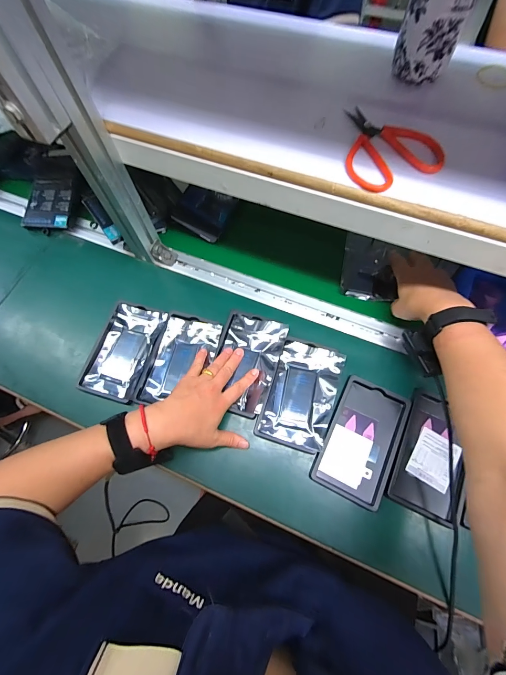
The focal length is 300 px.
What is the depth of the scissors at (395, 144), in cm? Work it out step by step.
Opposite edges: (345, 159), (445, 159)
Real size across the view ~ 11.0 cm
Size in the image = 445 - 345 = 100 px
Depth = focal length * real size / size in the image = 300 * 11.0 / 100 = 33.0 cm
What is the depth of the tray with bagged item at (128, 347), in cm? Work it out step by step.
Opposite edges: (143, 306), (104, 398)
Real size across the view ~ 16.1 cm
Size in the image = sqrt((143 - 104)**2 + (398 - 306)**2) = 100 px
Depth = focal length * real size / size in the image = 300 * 16.1 / 100 = 48.3 cm
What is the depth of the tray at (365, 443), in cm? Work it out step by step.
Opposite edges: (384, 390), (341, 496)
Real size across the view ~ 16.4 cm
Size in the image = sqrt((384 - 341)**2 + (496 - 390)**2) = 114 px
Depth = focal length * real size / size in the image = 300 * 16.4 / 114 = 43.2 cm
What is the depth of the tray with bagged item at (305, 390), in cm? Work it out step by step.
Opposite edges: (319, 346), (286, 446)
Real size across the view ~ 15.9 cm
Size in the image = sqrt((319 - 286)**2 + (446 - 346)**2) = 105 px
Depth = focal length * real size / size in the image = 300 * 15.9 / 105 = 45.4 cm
